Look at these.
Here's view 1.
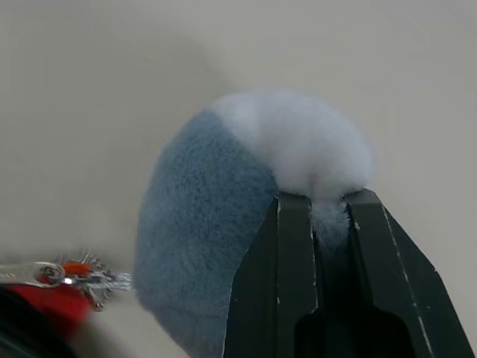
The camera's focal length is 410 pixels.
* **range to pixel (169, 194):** 10 cm
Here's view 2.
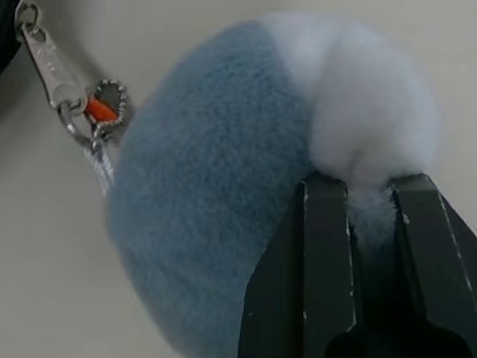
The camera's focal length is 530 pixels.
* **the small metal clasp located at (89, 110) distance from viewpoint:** 14 cm
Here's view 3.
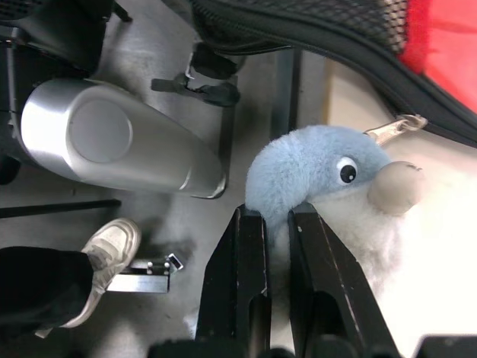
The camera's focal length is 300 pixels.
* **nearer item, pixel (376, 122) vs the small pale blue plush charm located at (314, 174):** the small pale blue plush charm located at (314, 174)
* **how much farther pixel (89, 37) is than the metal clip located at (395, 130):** 9 cm
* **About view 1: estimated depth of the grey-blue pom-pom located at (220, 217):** 10 cm
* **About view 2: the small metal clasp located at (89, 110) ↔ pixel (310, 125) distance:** 7 cm
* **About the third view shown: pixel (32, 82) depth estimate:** 22 cm
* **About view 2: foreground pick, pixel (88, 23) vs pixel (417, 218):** pixel (417, 218)
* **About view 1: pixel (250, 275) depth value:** 7 cm
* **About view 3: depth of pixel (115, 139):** 25 cm
